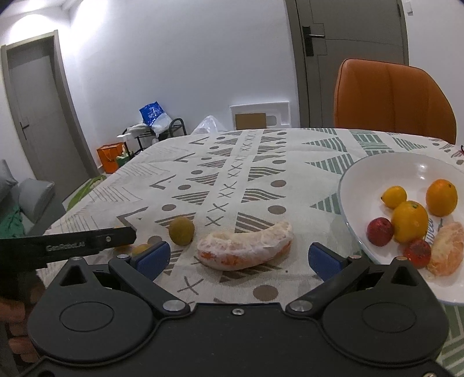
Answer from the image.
Is the x-value of the peeled segment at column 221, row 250 larger than that of the red fruit at column 379, row 232 in the image?
Options: no | yes
Answer: no
Which edge of the image, left or right, should be trimmed inward to remove the peeled segment while keeping the red fruit at column 379, row 232?
Options: right | left
Answer: left
To centre the large orange at column 409, row 217 in the photo, should the large orange at column 409, row 217 be slid right or left, as seen from the camera?
Options: left | right
Answer: left
Rotating the image by a half turn, which half holds the white plate at column 363, row 184, right or left?
Options: right | left
Answer: left
